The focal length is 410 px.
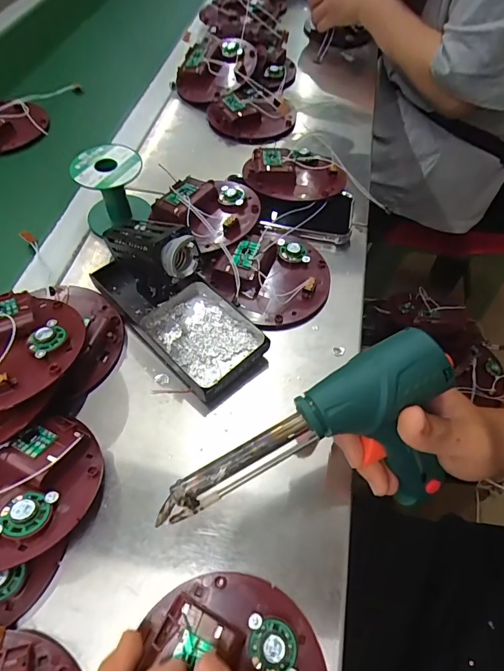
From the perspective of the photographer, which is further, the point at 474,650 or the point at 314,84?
the point at 314,84

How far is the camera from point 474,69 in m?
0.541

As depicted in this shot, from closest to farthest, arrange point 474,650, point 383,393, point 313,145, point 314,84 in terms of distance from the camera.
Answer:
point 383,393, point 474,650, point 313,145, point 314,84

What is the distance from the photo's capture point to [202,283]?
37.5 cm

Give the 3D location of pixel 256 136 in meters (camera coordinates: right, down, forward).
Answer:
(0.006, -0.265, 0.543)

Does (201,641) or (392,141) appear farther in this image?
(392,141)

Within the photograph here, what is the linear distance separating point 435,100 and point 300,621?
703 millimetres

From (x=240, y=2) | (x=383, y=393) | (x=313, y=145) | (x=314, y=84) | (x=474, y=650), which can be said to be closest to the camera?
(x=383, y=393)

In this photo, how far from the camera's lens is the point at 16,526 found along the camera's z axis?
0.817 ft

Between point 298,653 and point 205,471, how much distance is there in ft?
0.430

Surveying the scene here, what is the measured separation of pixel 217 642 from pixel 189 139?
545mm

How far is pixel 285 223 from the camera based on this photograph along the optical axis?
1.432 feet

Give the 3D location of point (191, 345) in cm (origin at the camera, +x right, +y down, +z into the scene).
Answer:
(-5.3, 0.9, 35.4)

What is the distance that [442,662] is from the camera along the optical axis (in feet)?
1.028

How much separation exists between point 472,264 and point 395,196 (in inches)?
11.21

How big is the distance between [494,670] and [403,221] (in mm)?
732

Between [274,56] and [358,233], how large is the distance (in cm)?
38.4

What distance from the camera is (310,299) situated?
1.292 feet

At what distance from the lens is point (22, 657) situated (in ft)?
0.742

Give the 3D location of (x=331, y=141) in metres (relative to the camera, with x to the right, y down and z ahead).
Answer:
(0.174, -0.424, 0.889)

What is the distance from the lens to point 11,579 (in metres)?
0.256

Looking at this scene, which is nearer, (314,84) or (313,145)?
(313,145)

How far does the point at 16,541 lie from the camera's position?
0.248 m
